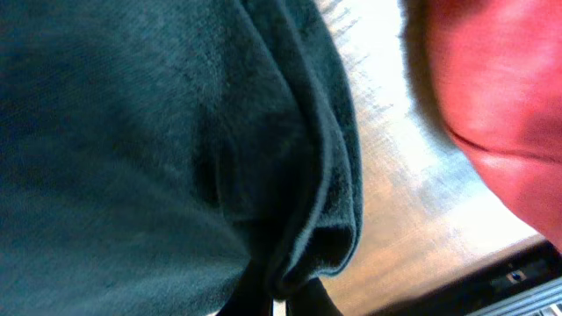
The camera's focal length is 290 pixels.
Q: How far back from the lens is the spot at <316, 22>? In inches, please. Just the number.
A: 3
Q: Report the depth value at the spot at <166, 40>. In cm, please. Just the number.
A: 6
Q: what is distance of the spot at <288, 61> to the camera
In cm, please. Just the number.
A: 7
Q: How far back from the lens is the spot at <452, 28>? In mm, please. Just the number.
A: 65
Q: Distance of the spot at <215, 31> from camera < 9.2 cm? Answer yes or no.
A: yes
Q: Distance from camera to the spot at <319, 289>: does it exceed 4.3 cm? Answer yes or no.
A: yes
